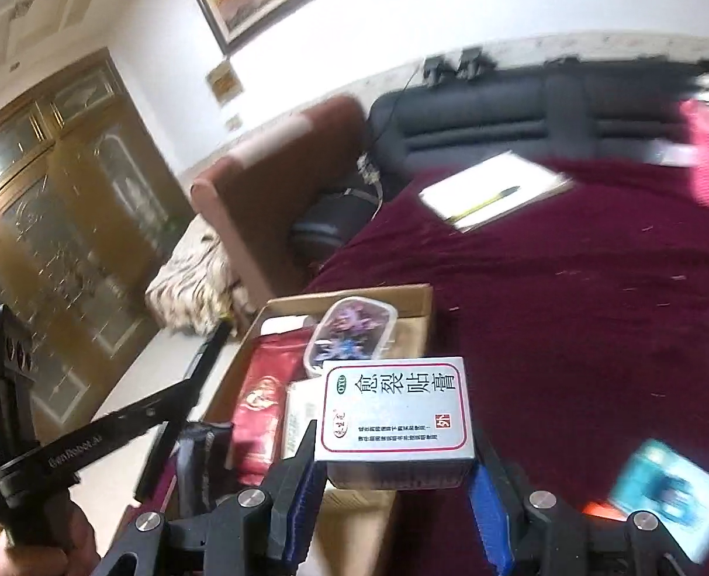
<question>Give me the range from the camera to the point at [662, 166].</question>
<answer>Around 40.0 cm</answer>
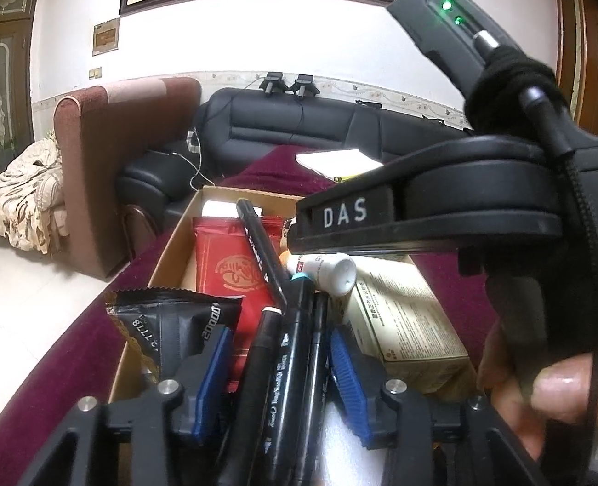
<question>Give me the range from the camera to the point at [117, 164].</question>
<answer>Around 106.0 cm</answer>
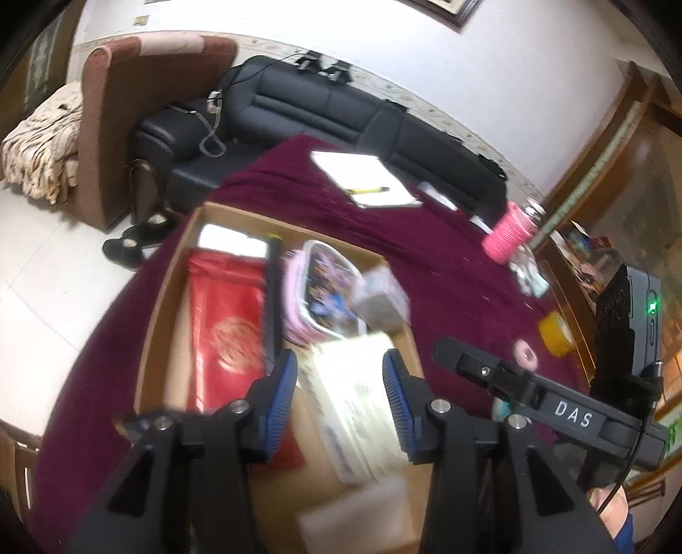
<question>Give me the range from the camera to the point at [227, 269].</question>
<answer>Around 19.6 cm</answer>
